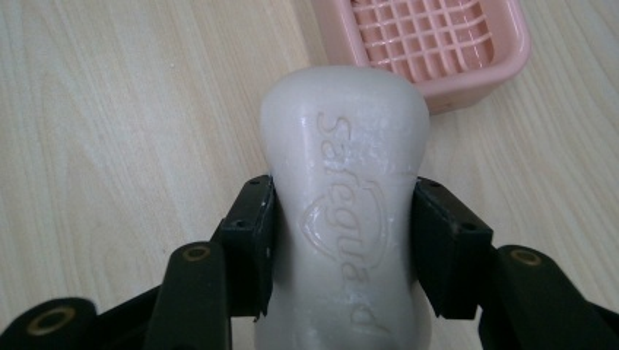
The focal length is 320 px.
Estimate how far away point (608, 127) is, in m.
0.18
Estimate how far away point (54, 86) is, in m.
0.16
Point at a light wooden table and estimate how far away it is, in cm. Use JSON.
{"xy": [110, 146], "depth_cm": 15.8}
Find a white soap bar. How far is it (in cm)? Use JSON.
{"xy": [343, 212], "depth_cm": 6.7}
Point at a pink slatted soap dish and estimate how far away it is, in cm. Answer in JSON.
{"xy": [429, 44], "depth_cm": 16.0}
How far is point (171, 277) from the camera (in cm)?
5.7
